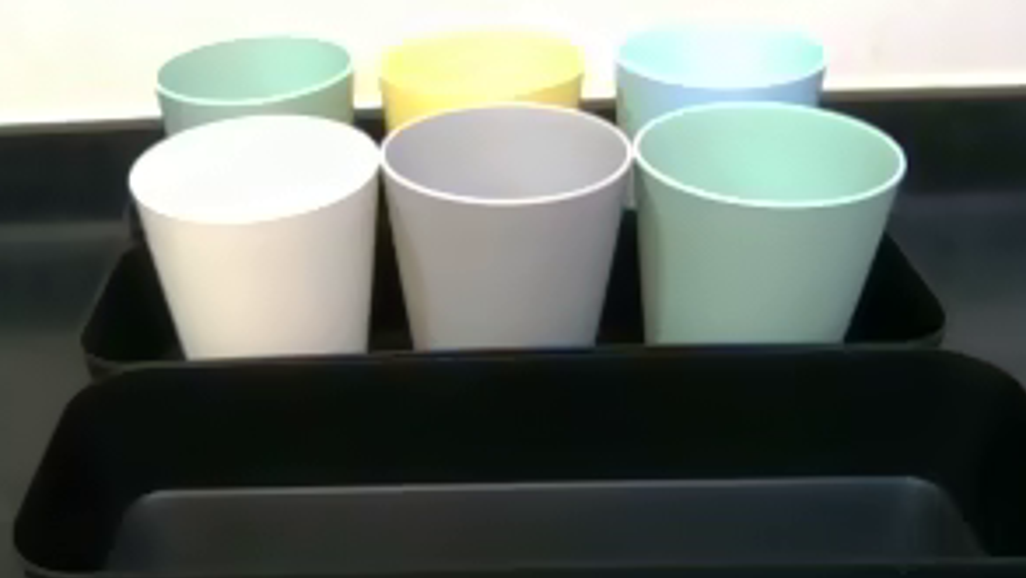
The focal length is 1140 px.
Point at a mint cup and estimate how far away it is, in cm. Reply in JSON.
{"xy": [719, 250], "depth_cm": 31.2}
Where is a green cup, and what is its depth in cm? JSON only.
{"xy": [250, 71], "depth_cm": 42.5}
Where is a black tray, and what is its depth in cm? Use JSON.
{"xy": [649, 509], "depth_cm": 32.5}
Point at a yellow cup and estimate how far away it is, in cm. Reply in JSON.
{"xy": [484, 68], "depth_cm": 41.6}
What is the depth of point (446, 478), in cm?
33.7
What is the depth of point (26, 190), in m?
0.493
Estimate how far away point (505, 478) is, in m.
0.336
